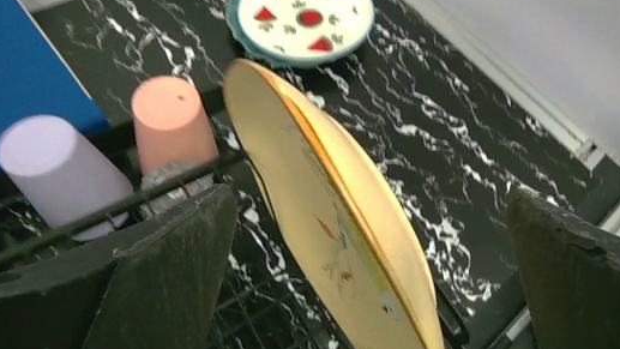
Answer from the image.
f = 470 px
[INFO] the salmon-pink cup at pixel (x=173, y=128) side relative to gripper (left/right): left
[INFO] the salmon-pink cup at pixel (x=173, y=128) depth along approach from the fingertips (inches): 8.1
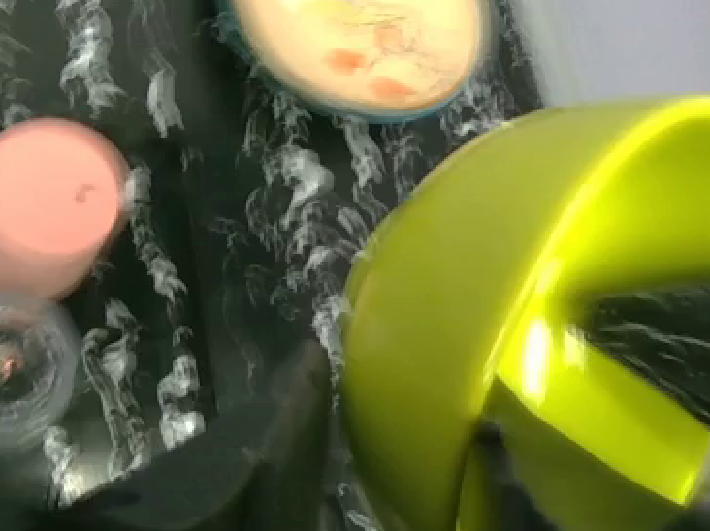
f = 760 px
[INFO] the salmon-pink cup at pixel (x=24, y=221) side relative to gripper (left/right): left
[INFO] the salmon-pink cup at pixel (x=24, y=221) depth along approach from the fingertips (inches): 5.6
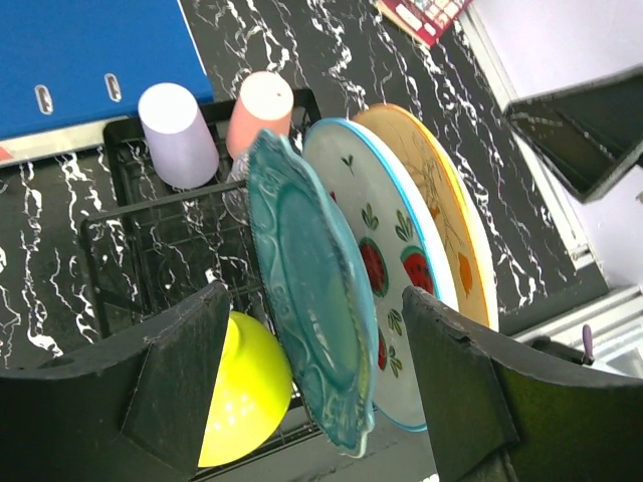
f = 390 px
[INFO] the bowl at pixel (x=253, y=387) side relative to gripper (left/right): left
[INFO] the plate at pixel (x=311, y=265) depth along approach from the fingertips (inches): 3.2
